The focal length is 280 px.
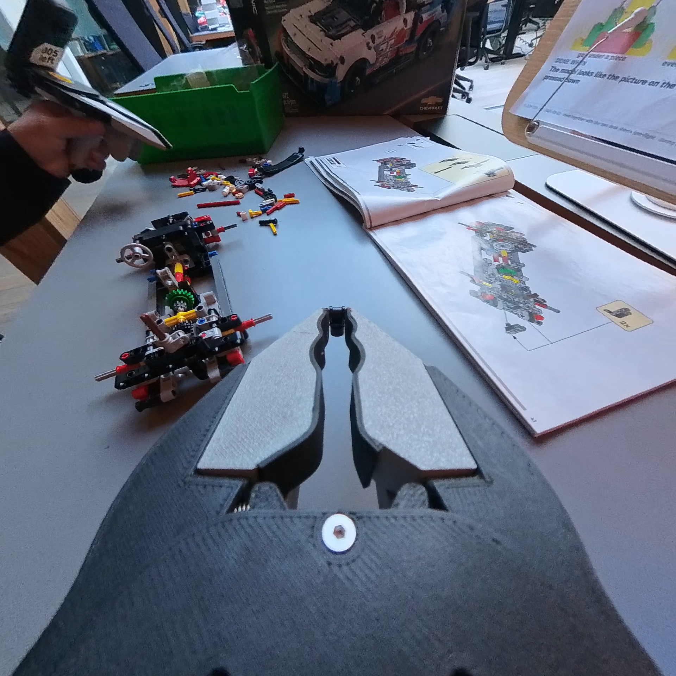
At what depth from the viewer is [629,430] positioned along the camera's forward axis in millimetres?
166

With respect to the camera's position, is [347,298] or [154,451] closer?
[154,451]

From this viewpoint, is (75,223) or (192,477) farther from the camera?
(75,223)

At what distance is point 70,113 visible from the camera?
383 mm

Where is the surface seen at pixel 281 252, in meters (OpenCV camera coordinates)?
(-0.063, -0.096, 0.320)

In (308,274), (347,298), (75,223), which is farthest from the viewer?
(75,223)

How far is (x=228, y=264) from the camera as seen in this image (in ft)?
1.04

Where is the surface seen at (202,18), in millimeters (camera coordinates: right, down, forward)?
(-1534, -3627, 3223)

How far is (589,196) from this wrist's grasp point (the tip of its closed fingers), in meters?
0.38

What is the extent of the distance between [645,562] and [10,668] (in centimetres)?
28.9

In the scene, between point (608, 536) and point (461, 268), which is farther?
point (461, 268)

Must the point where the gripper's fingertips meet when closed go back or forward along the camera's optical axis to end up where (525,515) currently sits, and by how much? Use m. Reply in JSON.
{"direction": "back", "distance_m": 0.096}

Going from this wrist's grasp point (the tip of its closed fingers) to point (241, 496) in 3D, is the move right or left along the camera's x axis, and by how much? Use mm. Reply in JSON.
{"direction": "left", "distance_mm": 20}

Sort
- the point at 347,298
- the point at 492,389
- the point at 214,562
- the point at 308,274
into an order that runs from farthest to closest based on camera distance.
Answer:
the point at 308,274 > the point at 347,298 > the point at 492,389 > the point at 214,562

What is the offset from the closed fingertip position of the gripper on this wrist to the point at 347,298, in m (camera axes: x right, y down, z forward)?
(0.009, -0.022, 0.109)

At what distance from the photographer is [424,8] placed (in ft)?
1.64

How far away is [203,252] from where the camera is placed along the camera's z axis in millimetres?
312

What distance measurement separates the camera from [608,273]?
0.24m

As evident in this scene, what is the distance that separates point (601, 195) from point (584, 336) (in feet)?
0.78

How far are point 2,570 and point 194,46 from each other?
3.57m

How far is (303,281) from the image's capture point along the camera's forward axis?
0.28 meters

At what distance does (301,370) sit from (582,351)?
21.1 centimetres

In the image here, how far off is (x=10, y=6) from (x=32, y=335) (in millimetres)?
5224

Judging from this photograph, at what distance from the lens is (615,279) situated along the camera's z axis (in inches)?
9.40

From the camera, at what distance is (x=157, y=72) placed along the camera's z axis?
92.9 cm

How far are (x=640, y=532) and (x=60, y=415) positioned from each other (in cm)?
35.8

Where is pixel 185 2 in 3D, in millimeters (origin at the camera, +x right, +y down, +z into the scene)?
(-2275, -5004, 4236)
